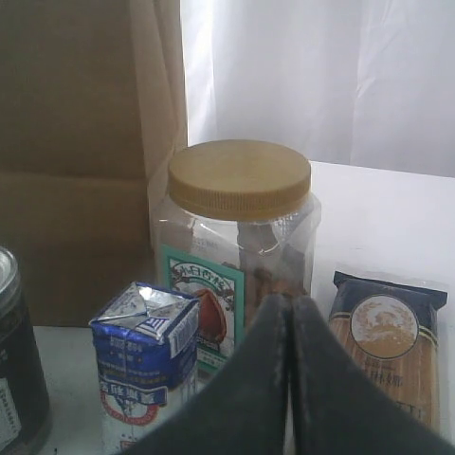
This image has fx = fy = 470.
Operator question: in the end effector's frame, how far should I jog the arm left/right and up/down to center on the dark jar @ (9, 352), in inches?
Left 5.7 in / down 3.3 in.
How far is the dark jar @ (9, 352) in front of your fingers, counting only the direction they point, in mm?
105 mm.
